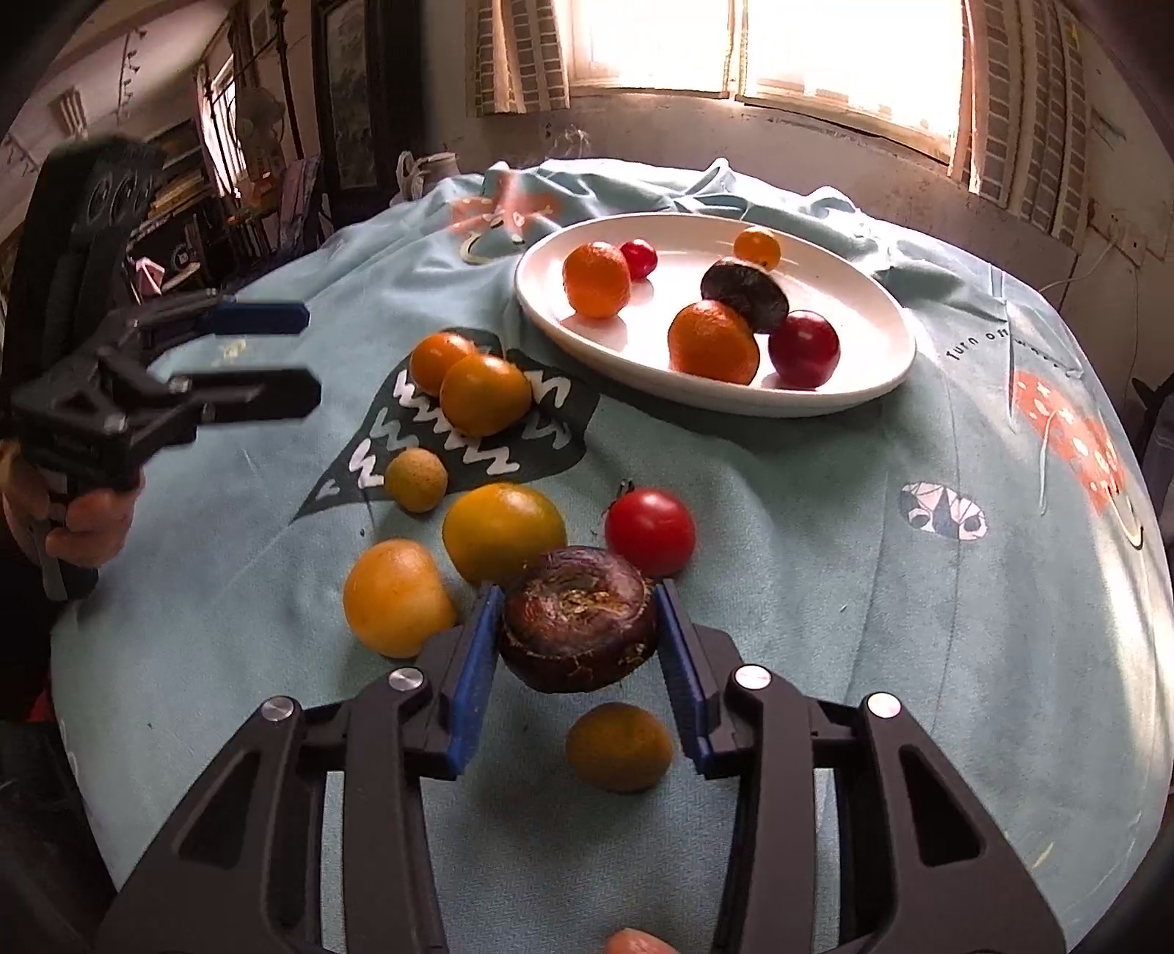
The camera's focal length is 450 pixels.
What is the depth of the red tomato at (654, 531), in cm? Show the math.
Actual span ≈ 3.2 cm
Edge pixels: (614, 501), (690, 559)
Span in the image = √((690 − 614)² + (559 − 501)²) = 96 px
Depth = focal length × actual span ÷ span in the image = 450 × 3.2 ÷ 96 = 15.0 cm
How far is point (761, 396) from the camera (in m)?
0.168
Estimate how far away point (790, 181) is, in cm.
82.3
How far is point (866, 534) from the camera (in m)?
0.156
